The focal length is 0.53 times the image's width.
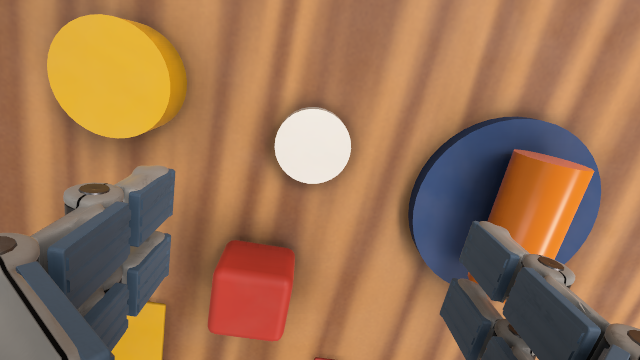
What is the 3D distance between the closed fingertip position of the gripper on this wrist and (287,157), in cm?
13.9

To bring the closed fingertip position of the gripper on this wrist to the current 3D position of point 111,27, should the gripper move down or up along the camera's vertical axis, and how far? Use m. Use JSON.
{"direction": "up", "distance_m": 0.126}

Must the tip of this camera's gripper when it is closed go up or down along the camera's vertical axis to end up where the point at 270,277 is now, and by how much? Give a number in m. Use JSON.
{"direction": "down", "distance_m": 0.046}

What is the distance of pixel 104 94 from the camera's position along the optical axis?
9.31 inches

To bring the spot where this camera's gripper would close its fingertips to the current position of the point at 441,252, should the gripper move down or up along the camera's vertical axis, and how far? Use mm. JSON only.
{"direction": "down", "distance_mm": 36}

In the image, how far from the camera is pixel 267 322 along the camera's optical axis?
0.894 feet

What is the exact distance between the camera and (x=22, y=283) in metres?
0.064

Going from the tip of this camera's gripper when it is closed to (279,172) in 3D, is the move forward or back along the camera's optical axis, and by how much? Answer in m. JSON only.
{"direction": "forward", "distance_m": 0.147}

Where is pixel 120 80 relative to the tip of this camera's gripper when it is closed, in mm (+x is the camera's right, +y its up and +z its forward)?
(-134, 95, 88)

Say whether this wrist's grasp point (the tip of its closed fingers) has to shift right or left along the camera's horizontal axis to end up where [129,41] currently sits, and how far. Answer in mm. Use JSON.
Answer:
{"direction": "left", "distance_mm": 124}

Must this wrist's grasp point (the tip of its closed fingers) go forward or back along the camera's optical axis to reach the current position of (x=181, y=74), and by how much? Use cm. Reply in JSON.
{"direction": "forward", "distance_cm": 11.1}

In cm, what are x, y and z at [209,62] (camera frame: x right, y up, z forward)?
(-8.4, 8.9, 26.4)

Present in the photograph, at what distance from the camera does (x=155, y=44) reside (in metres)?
0.229

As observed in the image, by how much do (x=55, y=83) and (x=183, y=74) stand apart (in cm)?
8.1

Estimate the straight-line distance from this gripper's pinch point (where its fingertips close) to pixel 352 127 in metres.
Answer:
0.156

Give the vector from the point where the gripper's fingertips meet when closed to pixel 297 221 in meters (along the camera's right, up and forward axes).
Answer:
(-0.019, -0.009, 0.161)

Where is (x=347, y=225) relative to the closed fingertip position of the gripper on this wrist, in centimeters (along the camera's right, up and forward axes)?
(2.5, -1.3, 16.4)

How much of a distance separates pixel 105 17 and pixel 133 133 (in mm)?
75

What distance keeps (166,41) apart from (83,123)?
0.268 feet

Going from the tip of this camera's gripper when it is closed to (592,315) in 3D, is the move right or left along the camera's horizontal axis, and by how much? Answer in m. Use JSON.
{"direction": "right", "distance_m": 0.074}
